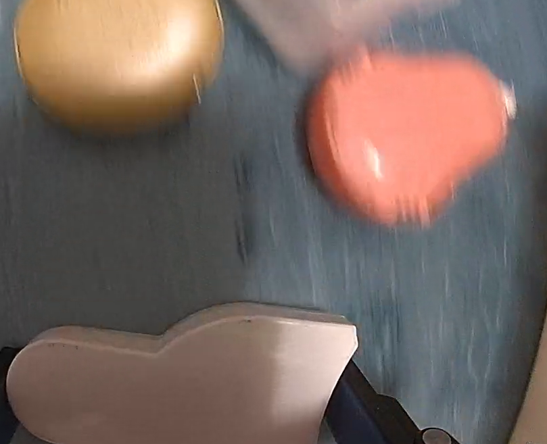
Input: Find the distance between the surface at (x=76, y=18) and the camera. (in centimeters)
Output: 6.9 centimeters, roughly.
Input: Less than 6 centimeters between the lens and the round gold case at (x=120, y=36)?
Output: no
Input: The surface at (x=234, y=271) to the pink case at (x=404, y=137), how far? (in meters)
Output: Looks like 0.050 meters.
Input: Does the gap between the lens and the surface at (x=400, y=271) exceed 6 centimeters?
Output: yes
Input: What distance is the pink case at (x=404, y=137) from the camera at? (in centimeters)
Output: About 8.9 centimeters.
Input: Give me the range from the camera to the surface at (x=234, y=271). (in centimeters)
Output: Estimated at 9.7 centimeters.
